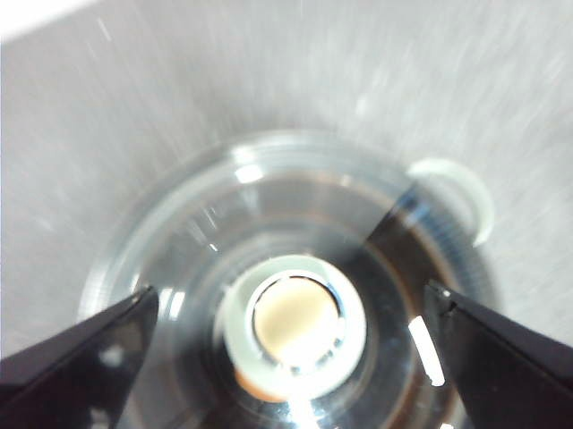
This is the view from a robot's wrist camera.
Which way in the image should the lid at [180, 232] be dragged so it ends up nearer the knob at [295, 323], left or right?
A: right
B: left
-> A
If your eyes travel up the frame, which of the lid at [180, 232] or the knob at [295, 323] is the final one they meet?
A: the knob
B: the lid
-> B
Would you disagree or agree with calling it a mistake to say the lid at [180, 232] is right of the gripper from the camera's view?
A: agree
B: disagree
-> A
